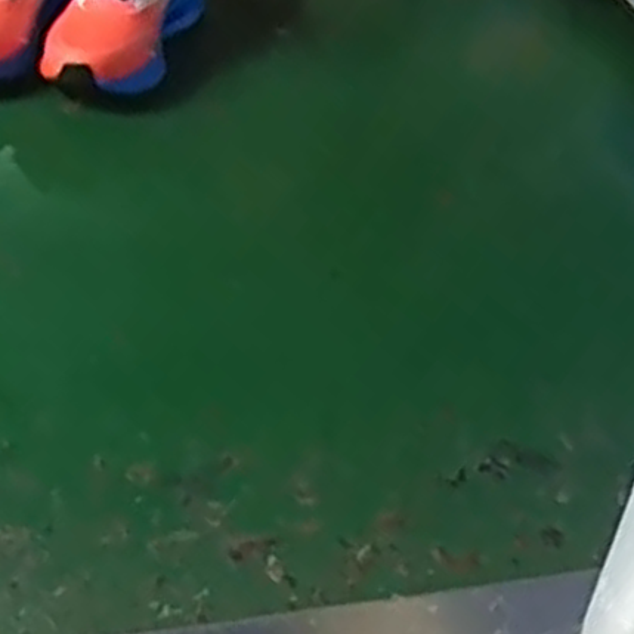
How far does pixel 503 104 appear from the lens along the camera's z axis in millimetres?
1126

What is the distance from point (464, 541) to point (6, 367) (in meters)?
0.290

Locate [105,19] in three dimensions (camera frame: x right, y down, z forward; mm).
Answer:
(-170, -239, 875)

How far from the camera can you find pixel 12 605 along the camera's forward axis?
0.519 metres

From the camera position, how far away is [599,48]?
3.553 ft

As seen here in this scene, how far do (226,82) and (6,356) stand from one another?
0.379 metres

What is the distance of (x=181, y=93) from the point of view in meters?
0.927

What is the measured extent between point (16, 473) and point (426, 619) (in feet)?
0.795

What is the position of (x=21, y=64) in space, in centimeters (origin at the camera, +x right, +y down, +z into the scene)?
(-23.9, -20.4, 87.8)

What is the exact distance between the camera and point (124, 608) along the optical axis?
519 mm

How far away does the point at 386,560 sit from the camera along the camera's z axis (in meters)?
0.550

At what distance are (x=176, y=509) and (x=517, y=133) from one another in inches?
27.67

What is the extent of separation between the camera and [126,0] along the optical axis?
88.6 centimetres

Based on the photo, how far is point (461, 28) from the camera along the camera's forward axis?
1120mm

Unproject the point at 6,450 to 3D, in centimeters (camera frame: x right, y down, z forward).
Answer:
(-17.2, 7.4, 59.5)

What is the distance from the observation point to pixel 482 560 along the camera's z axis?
0.551m
